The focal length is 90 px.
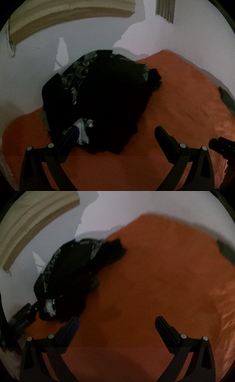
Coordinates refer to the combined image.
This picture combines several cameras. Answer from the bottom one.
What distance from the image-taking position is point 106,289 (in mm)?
367

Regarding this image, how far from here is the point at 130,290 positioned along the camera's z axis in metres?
0.34

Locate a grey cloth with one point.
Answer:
[226,251]

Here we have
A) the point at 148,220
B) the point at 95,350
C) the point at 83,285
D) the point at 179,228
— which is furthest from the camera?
the point at 148,220

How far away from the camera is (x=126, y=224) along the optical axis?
635 millimetres

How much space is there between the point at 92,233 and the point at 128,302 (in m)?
0.51

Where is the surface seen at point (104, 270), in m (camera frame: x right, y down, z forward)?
(-0.065, -0.092, 0.426)

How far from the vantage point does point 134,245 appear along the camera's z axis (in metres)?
0.47

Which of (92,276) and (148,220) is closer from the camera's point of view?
(92,276)

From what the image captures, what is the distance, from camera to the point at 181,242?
1.301 ft

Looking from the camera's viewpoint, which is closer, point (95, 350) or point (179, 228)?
point (95, 350)

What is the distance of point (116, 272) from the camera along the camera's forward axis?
399 millimetres

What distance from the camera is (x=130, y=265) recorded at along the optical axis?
1.307ft

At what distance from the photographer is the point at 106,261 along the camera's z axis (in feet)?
1.33

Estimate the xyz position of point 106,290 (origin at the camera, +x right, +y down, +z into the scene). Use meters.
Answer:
(-0.046, 0.006, 0.365)

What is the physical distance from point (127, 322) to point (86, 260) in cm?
29.1

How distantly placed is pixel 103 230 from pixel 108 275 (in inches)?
15.99

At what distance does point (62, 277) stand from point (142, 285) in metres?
0.33
